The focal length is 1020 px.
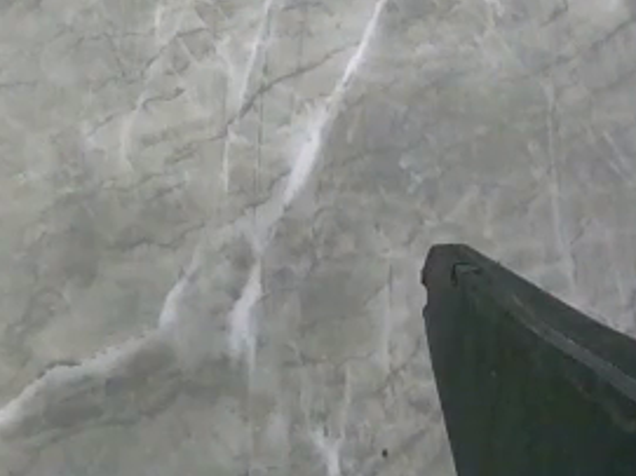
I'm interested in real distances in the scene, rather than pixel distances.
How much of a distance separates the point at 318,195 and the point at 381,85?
34 mm

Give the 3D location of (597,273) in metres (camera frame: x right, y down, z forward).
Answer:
(0.060, 0.007, 0.237)

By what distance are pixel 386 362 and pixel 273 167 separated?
0.051 m

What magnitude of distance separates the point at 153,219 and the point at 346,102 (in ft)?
0.182

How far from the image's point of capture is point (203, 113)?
0.793 ft

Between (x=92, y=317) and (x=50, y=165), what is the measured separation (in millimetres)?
39

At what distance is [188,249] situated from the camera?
0.227 metres

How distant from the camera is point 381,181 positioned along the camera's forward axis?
0.240 m

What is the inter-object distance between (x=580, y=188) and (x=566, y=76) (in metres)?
0.031

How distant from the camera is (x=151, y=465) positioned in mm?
208

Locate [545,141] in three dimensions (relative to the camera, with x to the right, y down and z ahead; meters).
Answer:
(0.053, -0.023, 0.250)

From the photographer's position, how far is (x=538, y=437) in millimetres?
111

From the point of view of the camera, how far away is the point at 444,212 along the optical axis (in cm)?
23.9

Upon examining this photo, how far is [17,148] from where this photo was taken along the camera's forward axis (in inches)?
9.14

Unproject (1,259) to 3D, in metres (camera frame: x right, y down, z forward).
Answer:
(-0.070, 0.005, 0.220)

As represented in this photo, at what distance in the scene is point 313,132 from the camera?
0.243 meters

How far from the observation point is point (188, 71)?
0.808 ft

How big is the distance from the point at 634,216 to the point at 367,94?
0.066 meters
